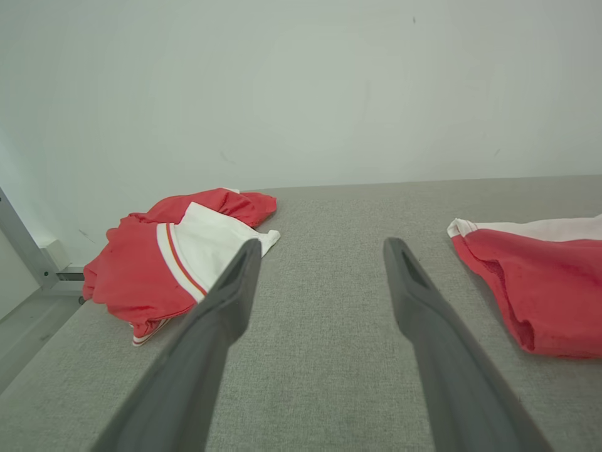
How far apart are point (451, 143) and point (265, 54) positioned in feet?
1.374

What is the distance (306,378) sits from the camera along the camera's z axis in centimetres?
22.0

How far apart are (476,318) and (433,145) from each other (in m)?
0.490

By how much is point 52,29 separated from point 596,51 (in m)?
1.074

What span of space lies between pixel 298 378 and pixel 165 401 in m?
0.183

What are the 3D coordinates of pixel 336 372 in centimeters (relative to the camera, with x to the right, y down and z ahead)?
(2.7, 10.9, 21.9)

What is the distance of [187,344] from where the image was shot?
0.070 metres

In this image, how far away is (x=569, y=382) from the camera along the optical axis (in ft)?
0.603

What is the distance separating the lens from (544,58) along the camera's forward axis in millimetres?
538

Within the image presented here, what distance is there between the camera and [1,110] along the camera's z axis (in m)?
0.749

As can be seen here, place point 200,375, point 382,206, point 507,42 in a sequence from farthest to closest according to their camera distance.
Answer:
point 507,42 > point 382,206 > point 200,375

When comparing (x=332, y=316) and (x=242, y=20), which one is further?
(x=242, y=20)

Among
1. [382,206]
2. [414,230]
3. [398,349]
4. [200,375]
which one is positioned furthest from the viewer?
[382,206]

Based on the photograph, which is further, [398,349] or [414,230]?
[414,230]

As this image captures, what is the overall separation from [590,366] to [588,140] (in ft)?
2.025

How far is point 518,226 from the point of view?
11.75 inches

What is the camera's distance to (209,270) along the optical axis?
1.025ft

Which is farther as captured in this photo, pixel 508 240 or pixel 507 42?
pixel 507 42

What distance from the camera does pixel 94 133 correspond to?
740 millimetres

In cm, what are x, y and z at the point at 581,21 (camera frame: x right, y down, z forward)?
(50.2, -36.9, 50.4)

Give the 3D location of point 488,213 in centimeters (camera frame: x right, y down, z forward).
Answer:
(23.2, -1.5, 36.0)

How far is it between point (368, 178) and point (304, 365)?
1.729ft

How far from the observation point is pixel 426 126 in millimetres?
622
